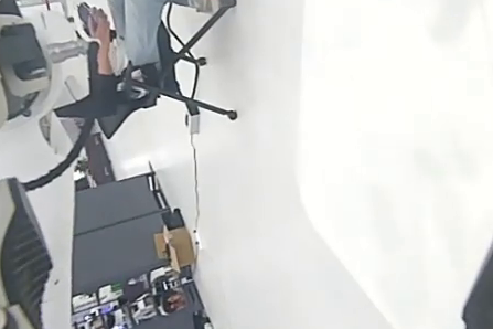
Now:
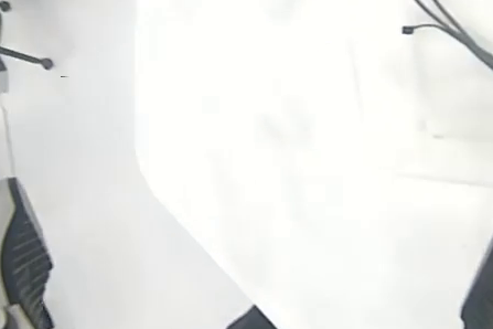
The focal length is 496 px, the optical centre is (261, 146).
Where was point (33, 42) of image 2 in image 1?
[223, 95]
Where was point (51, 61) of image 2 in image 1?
[236, 112]
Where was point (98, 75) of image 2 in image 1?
[275, 118]
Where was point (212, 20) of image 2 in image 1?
[369, 53]
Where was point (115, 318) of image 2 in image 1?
out of view
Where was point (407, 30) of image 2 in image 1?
out of view
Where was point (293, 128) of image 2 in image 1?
[444, 155]
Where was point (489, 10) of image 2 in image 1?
out of view
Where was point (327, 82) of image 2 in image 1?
[477, 108]
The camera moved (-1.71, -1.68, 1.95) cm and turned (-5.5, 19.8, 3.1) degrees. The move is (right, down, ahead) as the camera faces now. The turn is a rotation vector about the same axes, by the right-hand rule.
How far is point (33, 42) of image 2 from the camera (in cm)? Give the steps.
Match in image 1: (223, 95)
Lens distortion: small
With the camera's turn undone = (223, 95) rotated by (5.5, -19.8, -3.1) degrees = (32, 46)
Parallax in y = 46 - 42 = 4 px, too small to triangulate
Estimated depth ≈ 257.2 cm
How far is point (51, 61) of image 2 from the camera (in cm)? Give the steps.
Match in image 1: (236, 112)
Lens distortion: small
With the camera's turn undone = (236, 112) rotated by (5.5, -19.8, -3.1) degrees = (49, 65)
Parallax in y = 65 - 61 = 4 px, too small to triangulate
Estimated depth ≈ 246.5 cm
